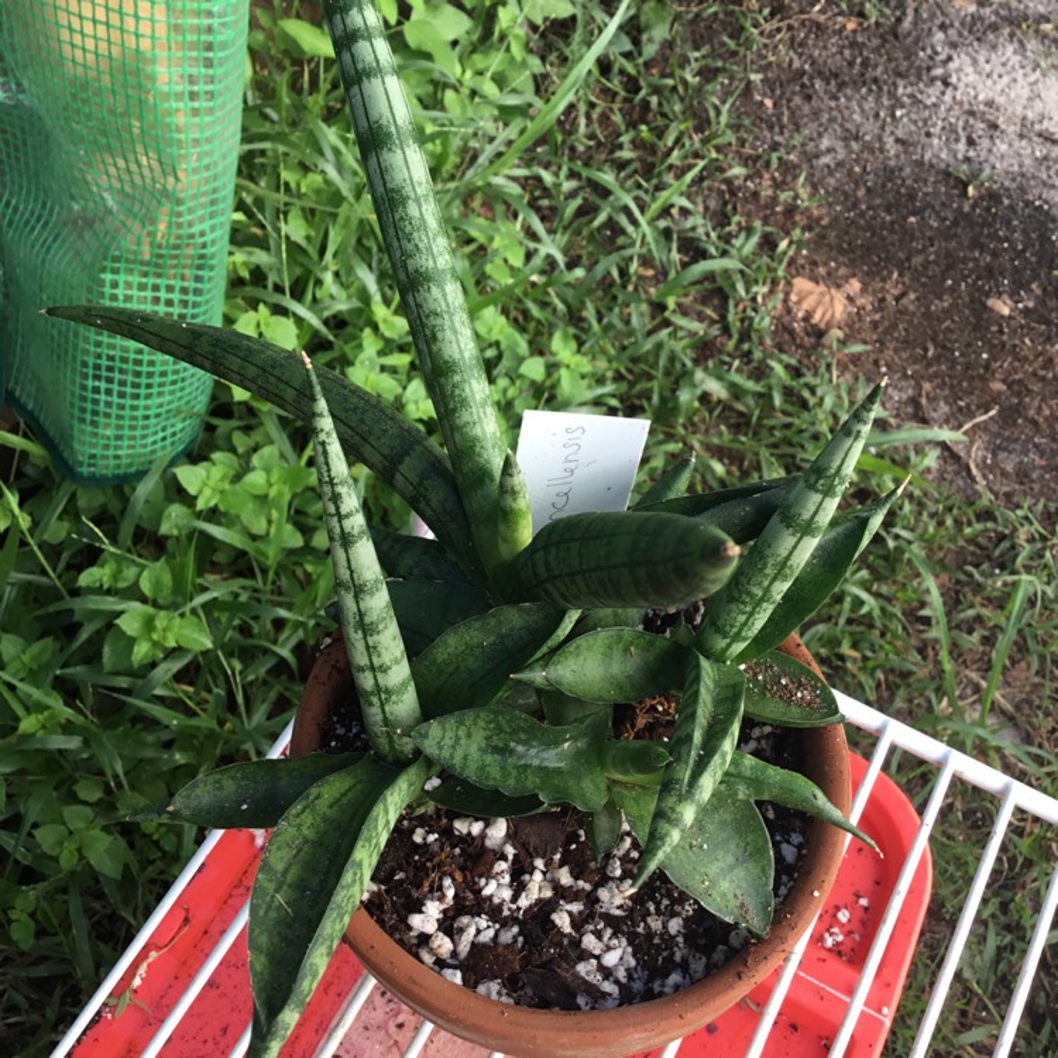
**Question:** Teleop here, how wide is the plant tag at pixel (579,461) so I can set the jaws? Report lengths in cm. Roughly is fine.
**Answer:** About 4 centimeters across.

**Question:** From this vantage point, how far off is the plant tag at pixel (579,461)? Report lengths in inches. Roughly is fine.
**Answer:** Roughly 19 inches.

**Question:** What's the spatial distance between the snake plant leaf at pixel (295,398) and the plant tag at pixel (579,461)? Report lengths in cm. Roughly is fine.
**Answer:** 9 centimeters or so.

